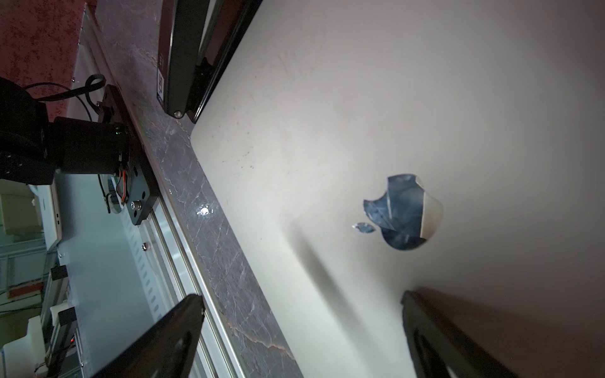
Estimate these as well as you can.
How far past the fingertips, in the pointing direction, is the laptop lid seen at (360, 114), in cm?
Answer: 5.3 cm
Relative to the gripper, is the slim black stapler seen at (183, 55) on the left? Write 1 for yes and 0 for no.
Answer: 1
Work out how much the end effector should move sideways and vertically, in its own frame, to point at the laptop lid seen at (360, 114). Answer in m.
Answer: right: 0.031 m, up: 0.069 m
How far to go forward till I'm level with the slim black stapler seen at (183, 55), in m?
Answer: 0.115 m
